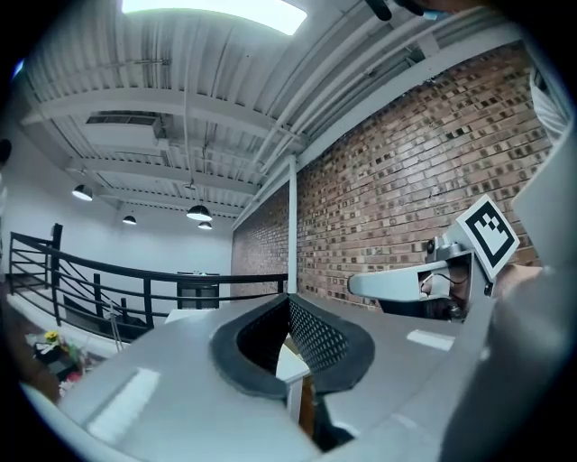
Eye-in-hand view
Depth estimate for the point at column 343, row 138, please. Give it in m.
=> Roughly 1.185 metres.
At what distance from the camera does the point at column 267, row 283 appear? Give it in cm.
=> Roughly 234.8 centimetres.
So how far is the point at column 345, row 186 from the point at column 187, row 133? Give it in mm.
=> Roughly 1955 millimetres.
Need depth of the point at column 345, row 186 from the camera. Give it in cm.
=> Roughly 114.5 centimetres.
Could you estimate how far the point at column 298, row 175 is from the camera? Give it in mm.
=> Roughly 1854 millimetres.
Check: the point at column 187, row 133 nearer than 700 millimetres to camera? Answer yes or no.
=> No.
